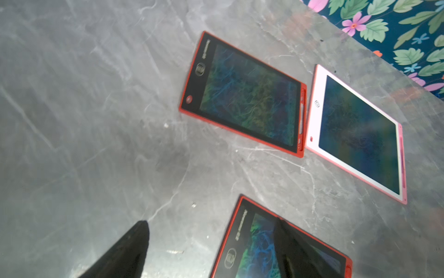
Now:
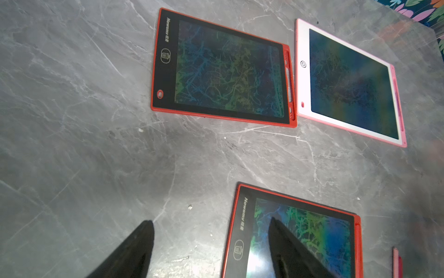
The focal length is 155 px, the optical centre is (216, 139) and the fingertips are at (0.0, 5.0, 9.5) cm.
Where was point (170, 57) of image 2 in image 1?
[204, 71]
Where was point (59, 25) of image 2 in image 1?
[121, 26]
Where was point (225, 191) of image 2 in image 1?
[227, 199]
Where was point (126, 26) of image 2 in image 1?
[173, 39]
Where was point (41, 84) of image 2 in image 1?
[96, 69]
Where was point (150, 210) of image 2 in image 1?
[159, 198]
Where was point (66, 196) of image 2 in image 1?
[92, 165]
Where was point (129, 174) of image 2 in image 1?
[148, 160]
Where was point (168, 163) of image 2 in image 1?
[182, 160]
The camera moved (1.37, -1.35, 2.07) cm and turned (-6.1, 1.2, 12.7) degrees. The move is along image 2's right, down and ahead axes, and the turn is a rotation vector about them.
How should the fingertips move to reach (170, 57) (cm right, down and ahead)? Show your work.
Match in image 1: (204, 71)
Lens distortion: small
Corrected for the turn = (204, 71) rotated by (6.1, -1.2, -12.7) degrees = (183, 55)
Parallax in x = 183 − 170 = 13 px
Pixels from centre = 183 − 216 = -33 px
Depth = (focal length × move right − pixels from centre × move ahead) / parallax = (155 × 1.37 − (-33) × 2.07) / 13 = (212.35 − (-68.31)) / 13 = 280.66 / 13 = 21.6 cm
Right of the camera ≈ -6.3 cm
Down from the camera ≈ -10.6 cm
Offset = (right, down, depth) − fingertips = (-6.3, -10.6, 21.6) − (0.0, 5.0, 9.5) = (-6.3, -15.6, 12.1) cm
Would the fingertips close on that exact spot? no
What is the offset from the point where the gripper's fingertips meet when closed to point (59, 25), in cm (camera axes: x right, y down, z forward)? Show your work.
Match in image 1: (121, 26)
Lens distortion: small, but non-square pixels can throw off triangulation
Depth ≈ 18.2 cm
Right of the camera ≈ -18.5 cm
Down from the camera ≈ -12.5 cm
Offset = (right, down, depth) − fingertips = (-18.5, -12.5, 18.2) − (0.0, 5.0, 9.5) = (-18.5, -17.5, 8.7) cm
Would the fingertips close on that exact spot? no
